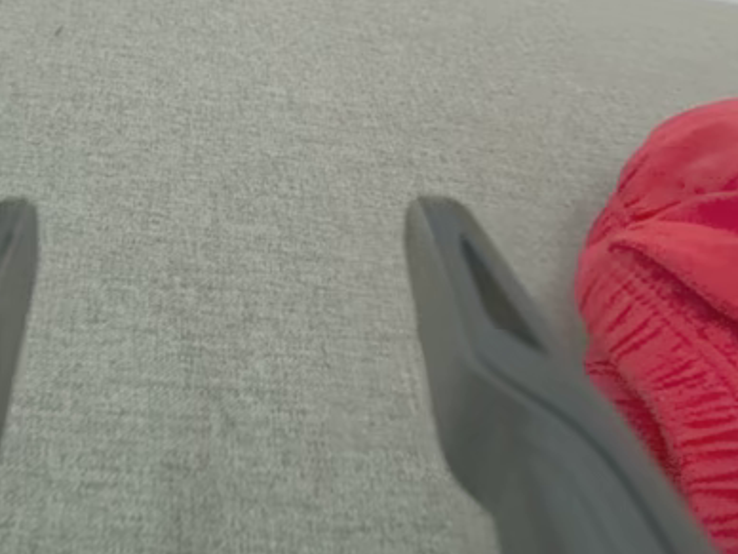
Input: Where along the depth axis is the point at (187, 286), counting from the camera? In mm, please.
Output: 194mm from the camera.
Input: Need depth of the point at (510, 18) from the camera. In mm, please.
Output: That's 352mm.
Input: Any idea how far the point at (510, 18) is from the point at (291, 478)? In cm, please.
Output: 23.6cm or so.
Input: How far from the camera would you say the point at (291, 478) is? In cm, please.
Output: Depth: 17.2cm.
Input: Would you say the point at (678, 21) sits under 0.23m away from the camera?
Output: no
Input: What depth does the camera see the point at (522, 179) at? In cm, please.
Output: Maybe 26.1cm.
